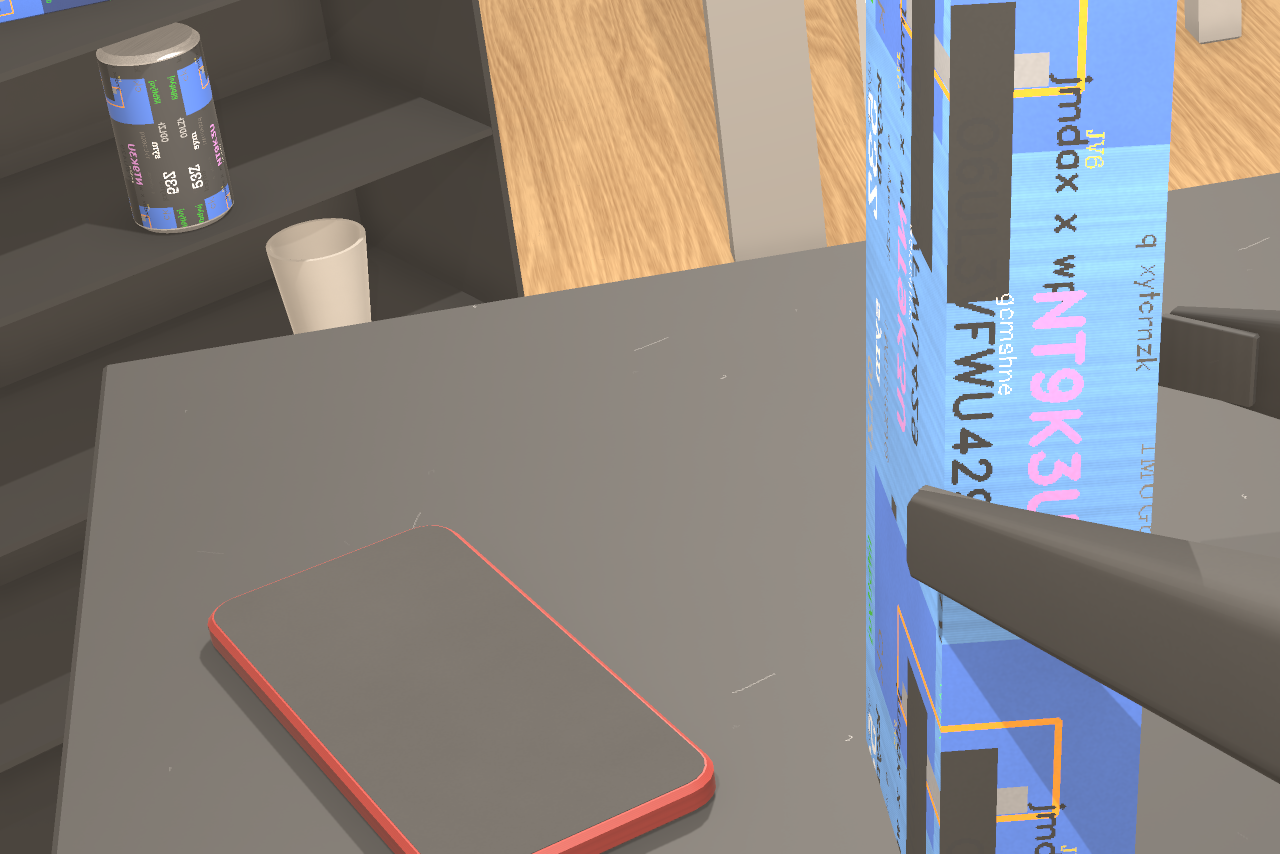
farthest of the spot at 859,416 and the phone located at 457,705: spot at 859,416
the spot at 1174,722-the spot at 3,817 closer to camera: spot at 1174,722
depth at the spot at 287,654 (cm): 70.3
the spot at 1170,733 camera distance (cm): 64.1
sensor-to-spot at 597,670 distance (cm): 67.9
range the spot at 287,654 to the spot at 859,416 (cm): 19.3
